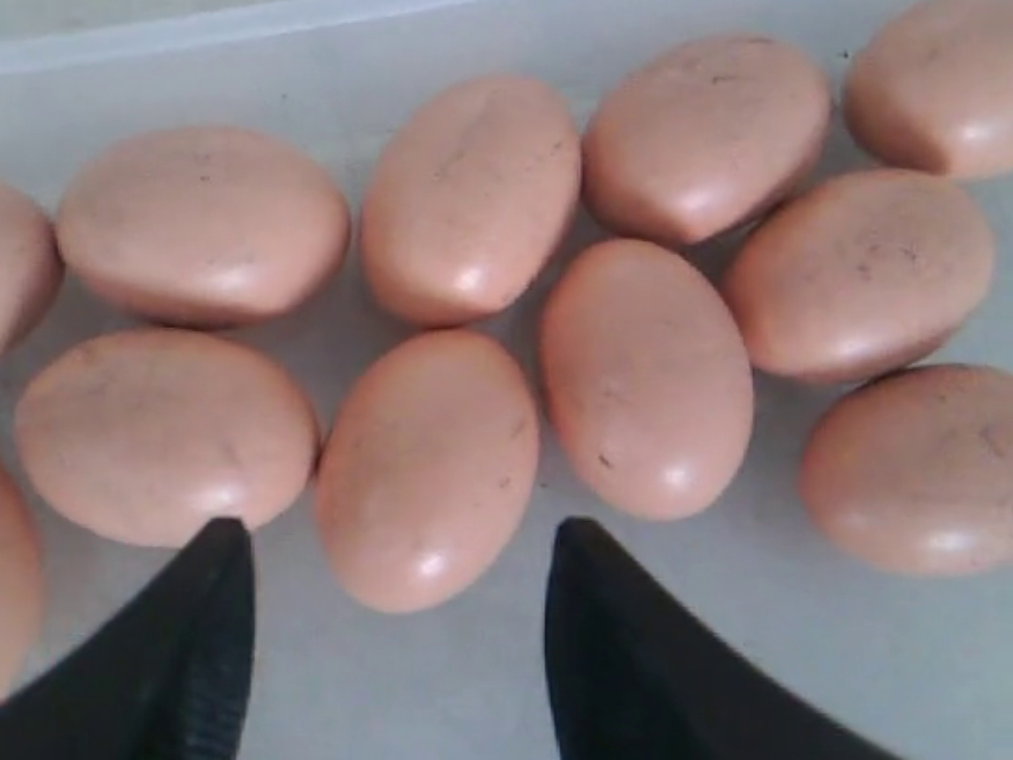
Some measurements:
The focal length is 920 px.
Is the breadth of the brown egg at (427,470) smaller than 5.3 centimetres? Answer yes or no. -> Yes.
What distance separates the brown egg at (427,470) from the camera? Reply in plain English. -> Maybe 16.4 centimetres.
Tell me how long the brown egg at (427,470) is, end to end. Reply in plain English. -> Best guess, 5.5 centimetres.
